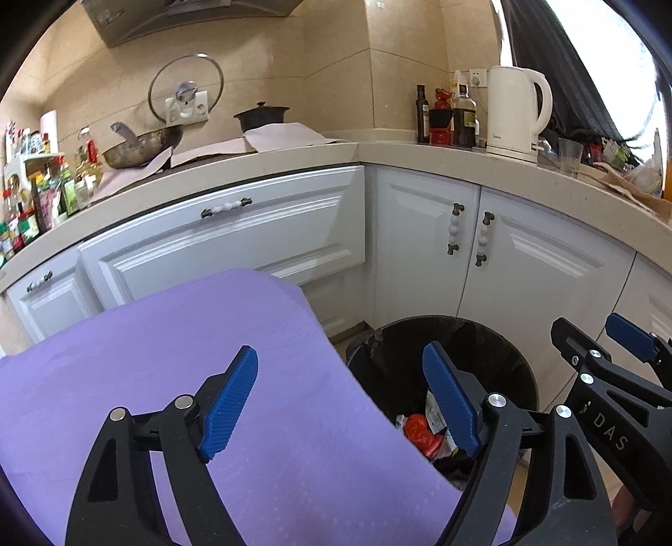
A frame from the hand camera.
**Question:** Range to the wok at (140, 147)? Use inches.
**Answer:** I'd say 19.5 in.

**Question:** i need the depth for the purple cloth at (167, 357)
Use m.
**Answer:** I'd say 0.238 m.

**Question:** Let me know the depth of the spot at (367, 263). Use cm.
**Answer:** Depth: 87.8 cm.

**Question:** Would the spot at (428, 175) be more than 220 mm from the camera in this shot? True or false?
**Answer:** True

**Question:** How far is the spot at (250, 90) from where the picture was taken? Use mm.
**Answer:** Close to 857 mm.

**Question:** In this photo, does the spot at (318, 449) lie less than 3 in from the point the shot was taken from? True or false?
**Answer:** False

